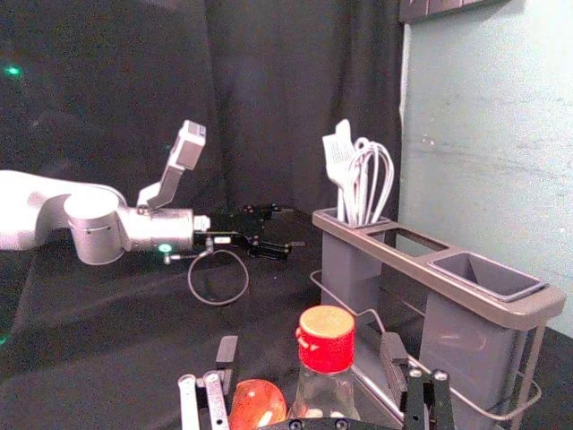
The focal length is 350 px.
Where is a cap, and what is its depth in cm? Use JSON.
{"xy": [325, 331], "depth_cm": 17.6}
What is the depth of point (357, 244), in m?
0.333
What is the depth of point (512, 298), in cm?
22.0
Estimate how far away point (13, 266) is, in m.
0.765
